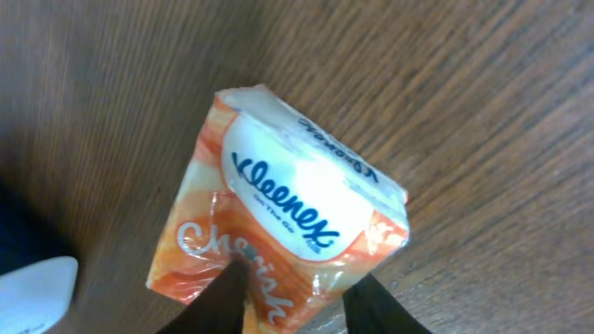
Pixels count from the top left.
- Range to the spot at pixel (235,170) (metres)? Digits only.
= 0.072
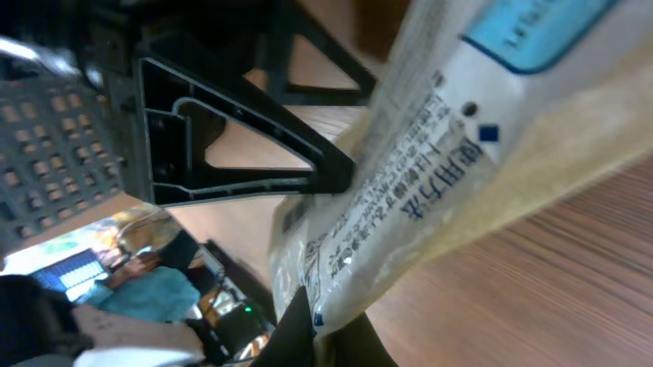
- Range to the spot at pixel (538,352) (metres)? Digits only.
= 0.212
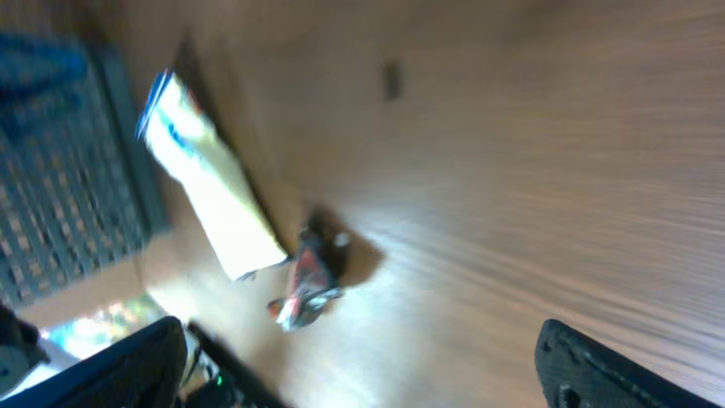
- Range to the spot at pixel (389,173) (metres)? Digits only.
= 0.259
